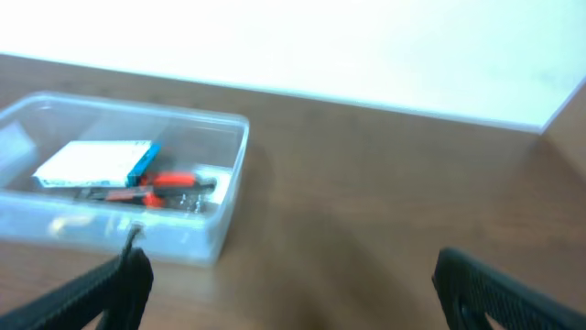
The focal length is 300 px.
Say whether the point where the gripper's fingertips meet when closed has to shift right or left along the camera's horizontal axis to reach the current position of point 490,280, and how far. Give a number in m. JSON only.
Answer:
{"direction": "right", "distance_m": 0.049}

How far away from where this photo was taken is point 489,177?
54.2cm

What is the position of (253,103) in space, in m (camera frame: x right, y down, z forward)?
(-0.082, -0.134, 0.658)

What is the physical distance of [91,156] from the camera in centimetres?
41.7

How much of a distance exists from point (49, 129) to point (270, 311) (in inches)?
15.70

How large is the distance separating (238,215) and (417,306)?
25.2cm

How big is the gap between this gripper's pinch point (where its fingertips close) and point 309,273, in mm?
288

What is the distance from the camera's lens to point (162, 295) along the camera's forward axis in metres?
0.326

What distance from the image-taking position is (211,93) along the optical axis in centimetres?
67.5

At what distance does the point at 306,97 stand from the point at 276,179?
28.8 cm

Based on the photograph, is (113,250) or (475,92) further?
(475,92)

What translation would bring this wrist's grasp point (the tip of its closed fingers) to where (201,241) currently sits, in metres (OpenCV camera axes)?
(-0.096, 0.050, 0.228)

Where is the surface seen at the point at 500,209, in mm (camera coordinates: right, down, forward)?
(344, 75, 482)

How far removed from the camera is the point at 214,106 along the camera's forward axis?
2.072 ft

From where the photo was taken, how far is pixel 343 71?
25.20 inches

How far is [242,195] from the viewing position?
0.448m

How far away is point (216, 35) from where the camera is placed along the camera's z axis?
1.995 ft

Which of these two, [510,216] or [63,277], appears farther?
[510,216]

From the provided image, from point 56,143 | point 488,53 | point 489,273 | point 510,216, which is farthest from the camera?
point 488,53

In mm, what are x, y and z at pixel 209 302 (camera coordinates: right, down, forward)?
(-89, 152, 326)

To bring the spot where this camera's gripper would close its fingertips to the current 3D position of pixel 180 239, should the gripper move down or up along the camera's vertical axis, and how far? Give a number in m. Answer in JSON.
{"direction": "down", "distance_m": 0.048}

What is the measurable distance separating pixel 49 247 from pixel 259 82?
0.482 metres

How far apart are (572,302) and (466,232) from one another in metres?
0.134

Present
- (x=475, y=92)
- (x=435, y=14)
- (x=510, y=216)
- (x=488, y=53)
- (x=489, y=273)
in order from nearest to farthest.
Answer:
(x=489, y=273) < (x=510, y=216) < (x=435, y=14) < (x=488, y=53) < (x=475, y=92)

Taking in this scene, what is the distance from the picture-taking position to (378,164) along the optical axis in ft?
1.771

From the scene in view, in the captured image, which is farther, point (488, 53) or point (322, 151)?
point (488, 53)

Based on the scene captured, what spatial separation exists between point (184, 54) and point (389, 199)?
51.8 centimetres
